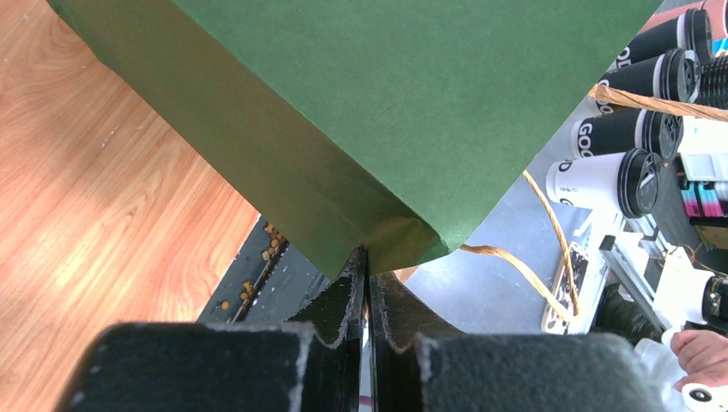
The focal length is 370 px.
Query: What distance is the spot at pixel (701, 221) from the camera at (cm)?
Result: approx. 335.6 cm
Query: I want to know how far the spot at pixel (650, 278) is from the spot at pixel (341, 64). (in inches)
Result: approx. 35.6 in
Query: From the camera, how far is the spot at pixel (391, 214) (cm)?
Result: approx. 10.4 cm
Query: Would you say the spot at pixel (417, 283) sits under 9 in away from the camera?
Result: no
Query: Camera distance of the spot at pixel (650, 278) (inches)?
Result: approx. 30.0 in
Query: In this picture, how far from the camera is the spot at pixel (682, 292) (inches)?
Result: approx. 29.5 in
